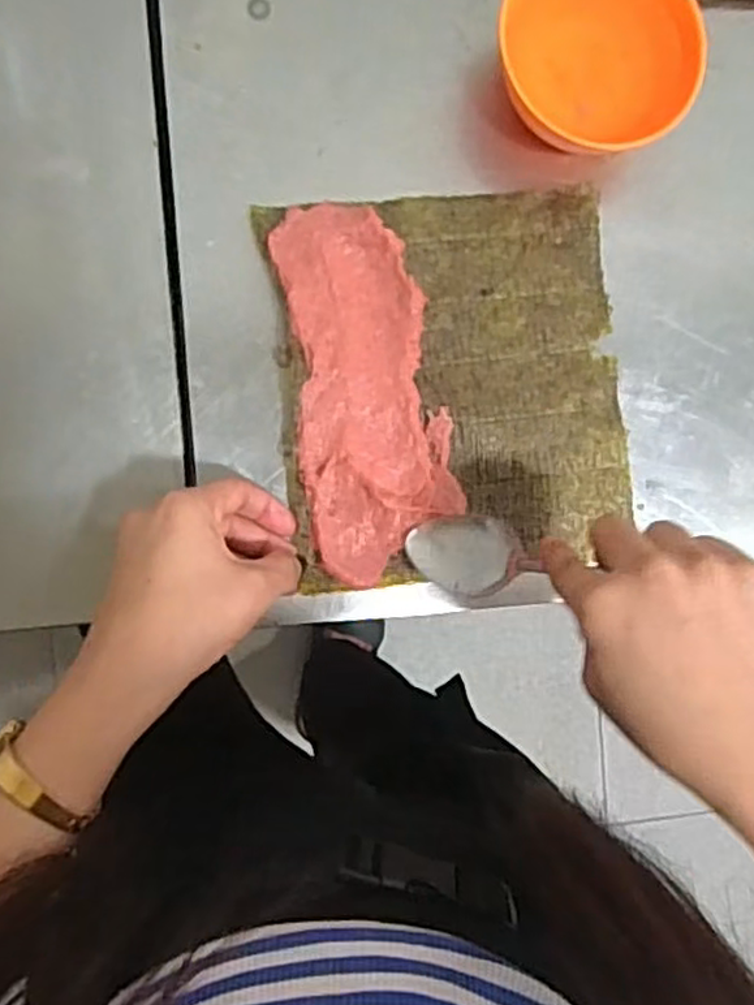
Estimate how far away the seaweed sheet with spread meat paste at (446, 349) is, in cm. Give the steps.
Edges: (333, 204), (379, 586)
Actual size ~ 20.2 cm
Size in the image = sqrt((379 - 333)**2 + (586 - 204)**2) = 385 px
Focal length ~ 840 px
Distance from the camera = focal length * actual size / size in the image = 840 * 20.2 / 385 = 44.1 cm
